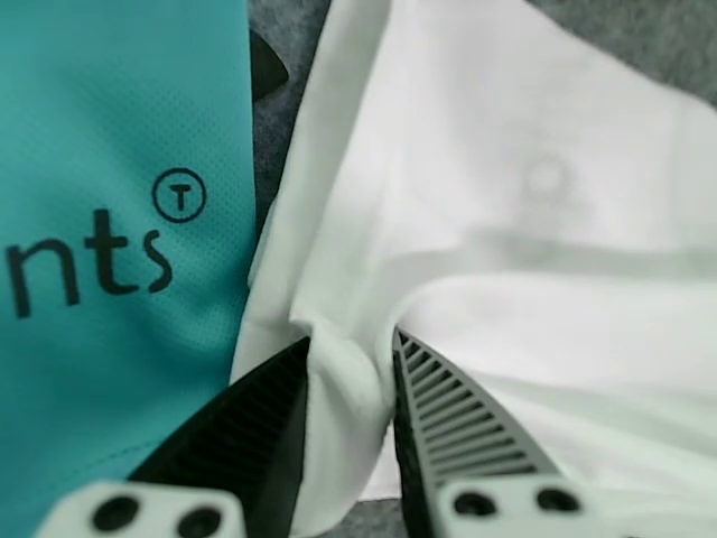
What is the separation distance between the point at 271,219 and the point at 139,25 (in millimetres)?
49

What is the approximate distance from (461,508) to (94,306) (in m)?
0.08

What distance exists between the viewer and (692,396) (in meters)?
0.14

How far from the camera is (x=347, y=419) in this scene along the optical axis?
0.12 metres

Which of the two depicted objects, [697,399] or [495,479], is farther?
[697,399]

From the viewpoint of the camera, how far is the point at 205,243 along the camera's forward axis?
4.57 inches

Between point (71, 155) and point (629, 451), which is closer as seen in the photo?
point (71, 155)

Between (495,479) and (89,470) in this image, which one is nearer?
(495,479)

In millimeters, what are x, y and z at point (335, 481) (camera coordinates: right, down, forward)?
(-3, 55, 129)

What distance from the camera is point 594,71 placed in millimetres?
141

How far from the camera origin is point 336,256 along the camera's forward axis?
0.423ft

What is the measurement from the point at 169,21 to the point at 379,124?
55 millimetres

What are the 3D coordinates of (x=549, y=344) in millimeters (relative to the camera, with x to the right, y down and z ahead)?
(55, 22, 140)

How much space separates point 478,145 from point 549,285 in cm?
4.3

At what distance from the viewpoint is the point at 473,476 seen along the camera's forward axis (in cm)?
7.9

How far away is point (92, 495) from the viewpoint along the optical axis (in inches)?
2.85

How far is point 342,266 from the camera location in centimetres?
12.9

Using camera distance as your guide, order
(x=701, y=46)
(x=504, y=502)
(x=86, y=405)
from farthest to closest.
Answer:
(x=701, y=46)
(x=86, y=405)
(x=504, y=502)

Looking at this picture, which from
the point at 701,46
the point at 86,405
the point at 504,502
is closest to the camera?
the point at 504,502

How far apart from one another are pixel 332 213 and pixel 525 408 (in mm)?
74

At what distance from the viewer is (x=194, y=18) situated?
0.10m

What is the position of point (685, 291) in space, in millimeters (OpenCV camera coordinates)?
(93, 8, 141)

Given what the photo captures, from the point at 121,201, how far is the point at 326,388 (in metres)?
0.06
